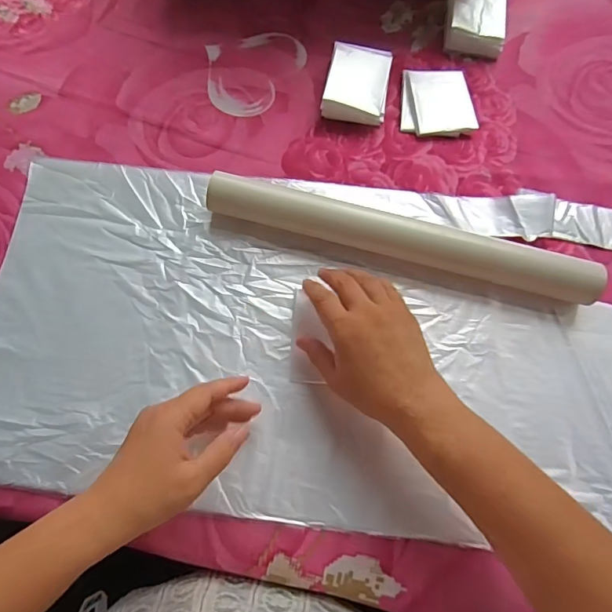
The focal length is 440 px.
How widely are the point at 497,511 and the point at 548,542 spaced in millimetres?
29

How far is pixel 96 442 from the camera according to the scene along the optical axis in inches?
14.60

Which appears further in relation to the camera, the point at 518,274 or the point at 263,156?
the point at 263,156

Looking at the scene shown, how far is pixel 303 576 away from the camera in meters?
0.35

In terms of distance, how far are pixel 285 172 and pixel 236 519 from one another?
1.062ft

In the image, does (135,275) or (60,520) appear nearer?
(60,520)

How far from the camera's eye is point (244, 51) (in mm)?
499

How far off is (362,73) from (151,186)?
0.25 m

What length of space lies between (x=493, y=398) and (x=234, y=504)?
23.4cm

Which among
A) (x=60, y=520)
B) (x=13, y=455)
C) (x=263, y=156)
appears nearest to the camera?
(x=60, y=520)

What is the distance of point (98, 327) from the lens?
15.72 inches

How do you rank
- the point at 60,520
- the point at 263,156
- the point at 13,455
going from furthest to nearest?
1. the point at 263,156
2. the point at 13,455
3. the point at 60,520

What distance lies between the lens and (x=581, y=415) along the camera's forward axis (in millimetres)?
392

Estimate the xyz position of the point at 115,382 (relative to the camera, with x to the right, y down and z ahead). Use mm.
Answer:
(-168, 67, 384)

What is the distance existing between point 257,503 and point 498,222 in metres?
0.34

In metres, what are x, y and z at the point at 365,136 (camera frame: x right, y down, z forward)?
(0.063, -0.183, 0.468)

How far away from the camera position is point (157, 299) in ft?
1.34

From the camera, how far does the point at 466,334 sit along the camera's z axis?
411mm

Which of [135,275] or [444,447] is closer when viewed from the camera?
[444,447]

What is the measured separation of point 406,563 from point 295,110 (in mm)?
438

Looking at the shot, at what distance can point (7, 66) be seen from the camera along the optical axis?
0.47 m

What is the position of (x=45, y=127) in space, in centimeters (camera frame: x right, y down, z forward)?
(-28.5, -19.5, 45.5)

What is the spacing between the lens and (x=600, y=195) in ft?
1.50
